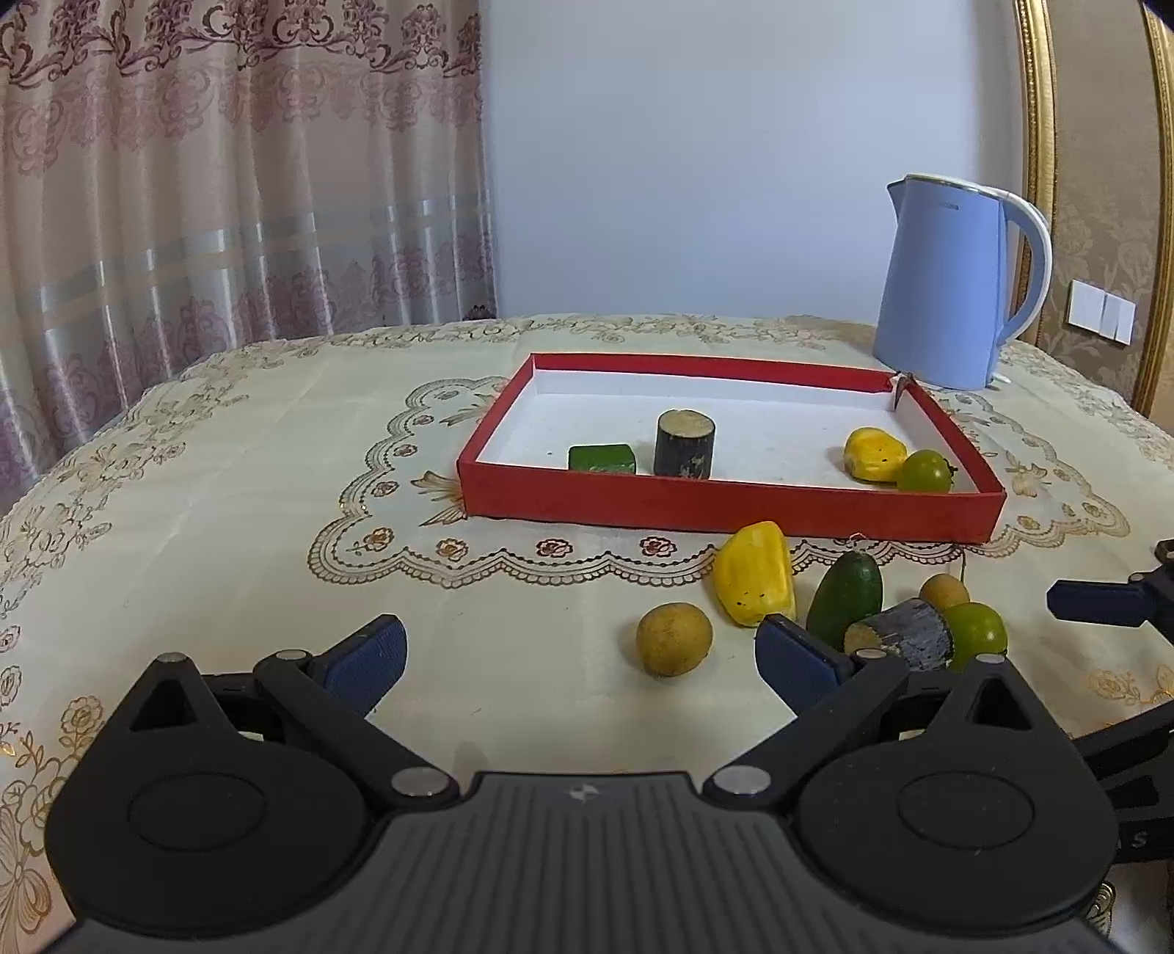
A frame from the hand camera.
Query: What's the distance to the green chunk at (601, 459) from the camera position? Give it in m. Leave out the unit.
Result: 0.290
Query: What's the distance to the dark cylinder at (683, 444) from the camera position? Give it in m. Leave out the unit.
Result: 0.305
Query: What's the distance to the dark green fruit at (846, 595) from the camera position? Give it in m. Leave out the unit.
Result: 0.202
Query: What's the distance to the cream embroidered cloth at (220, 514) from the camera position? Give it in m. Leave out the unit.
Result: 0.306
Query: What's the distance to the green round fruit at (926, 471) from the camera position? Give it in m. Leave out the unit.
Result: 0.284
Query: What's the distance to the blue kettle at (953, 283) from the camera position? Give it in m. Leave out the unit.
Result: 0.455
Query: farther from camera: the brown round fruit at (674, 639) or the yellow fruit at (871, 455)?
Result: yellow fruit
